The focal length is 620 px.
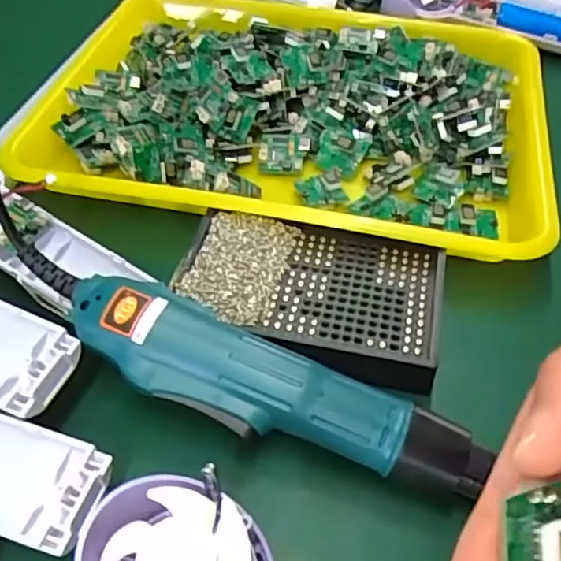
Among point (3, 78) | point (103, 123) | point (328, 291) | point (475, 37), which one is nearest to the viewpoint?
point (328, 291)

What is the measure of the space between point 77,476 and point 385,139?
27.8 cm

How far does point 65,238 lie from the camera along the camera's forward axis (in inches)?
13.50

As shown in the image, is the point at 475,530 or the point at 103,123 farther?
the point at 103,123

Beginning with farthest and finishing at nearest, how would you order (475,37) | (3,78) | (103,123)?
(3,78) > (475,37) > (103,123)

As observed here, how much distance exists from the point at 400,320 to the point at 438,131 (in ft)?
0.492

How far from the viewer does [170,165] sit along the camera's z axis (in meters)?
0.380

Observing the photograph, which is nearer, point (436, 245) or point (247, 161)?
point (436, 245)

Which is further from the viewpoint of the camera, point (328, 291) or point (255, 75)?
point (255, 75)

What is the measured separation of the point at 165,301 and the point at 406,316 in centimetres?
12.4

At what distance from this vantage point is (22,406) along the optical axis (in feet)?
0.866

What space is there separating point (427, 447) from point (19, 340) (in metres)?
0.186

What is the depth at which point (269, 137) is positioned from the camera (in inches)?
16.13

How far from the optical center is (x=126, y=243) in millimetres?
388

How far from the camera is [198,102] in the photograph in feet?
1.339

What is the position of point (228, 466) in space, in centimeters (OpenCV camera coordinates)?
(-2.3, 8.3, 28.2)

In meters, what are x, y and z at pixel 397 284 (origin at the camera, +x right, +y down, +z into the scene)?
(0.063, 0.002, 0.336)

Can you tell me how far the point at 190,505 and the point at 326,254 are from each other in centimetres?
16.7

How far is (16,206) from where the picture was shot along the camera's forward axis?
1.128 feet

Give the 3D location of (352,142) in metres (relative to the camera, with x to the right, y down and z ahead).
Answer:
(0.046, -0.087, 0.392)

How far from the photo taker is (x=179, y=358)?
10.78 inches

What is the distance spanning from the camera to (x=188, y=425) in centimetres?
29.2

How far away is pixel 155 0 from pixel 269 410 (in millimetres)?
387
